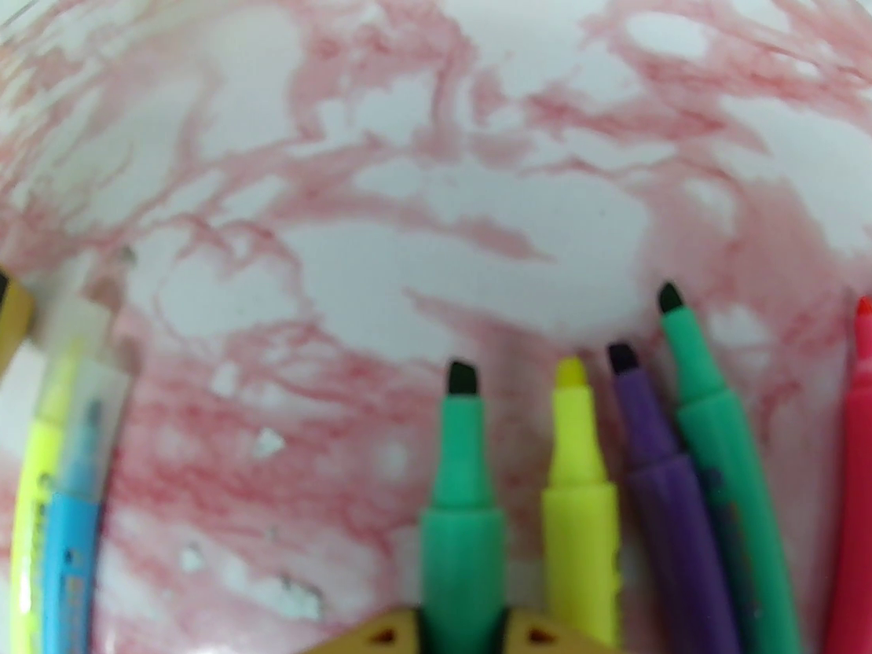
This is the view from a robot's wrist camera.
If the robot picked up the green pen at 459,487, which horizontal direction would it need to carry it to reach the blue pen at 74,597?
left

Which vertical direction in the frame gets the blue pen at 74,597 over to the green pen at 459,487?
up

